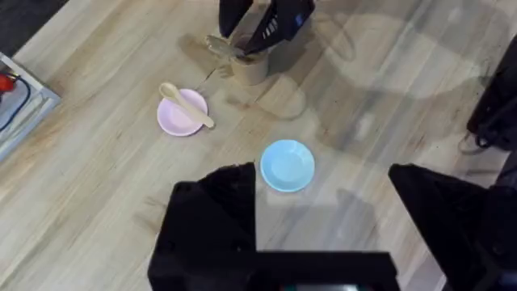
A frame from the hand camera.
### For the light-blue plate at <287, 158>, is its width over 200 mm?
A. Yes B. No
B. No

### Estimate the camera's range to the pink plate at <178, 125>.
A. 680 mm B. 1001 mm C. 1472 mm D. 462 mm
D. 462 mm

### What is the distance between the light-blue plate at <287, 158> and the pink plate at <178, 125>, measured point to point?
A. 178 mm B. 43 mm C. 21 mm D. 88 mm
A. 178 mm

